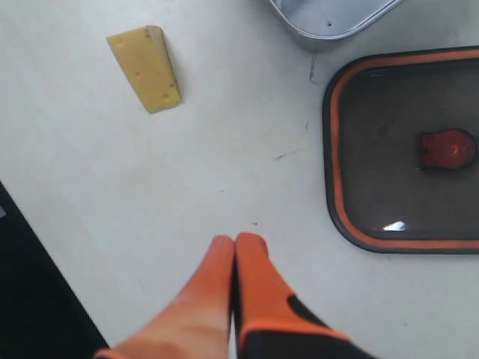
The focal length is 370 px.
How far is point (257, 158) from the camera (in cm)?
31.0
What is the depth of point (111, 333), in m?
0.321
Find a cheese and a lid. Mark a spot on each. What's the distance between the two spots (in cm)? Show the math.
Cheese: pixel (146, 67), depth ≈ 30.1 cm
Lid: pixel (389, 149), depth ≈ 29.4 cm
Difference across the image ≈ 20.6 cm
Depth difference = 30.1 - 29.4 = 0.7 cm
Distance = √(difference across the image² + depth difference²) = √(20.6² + 0.7²) = 20.6 cm
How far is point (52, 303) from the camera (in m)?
0.337
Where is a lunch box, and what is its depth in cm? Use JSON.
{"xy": [329, 18], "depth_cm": 30.6}
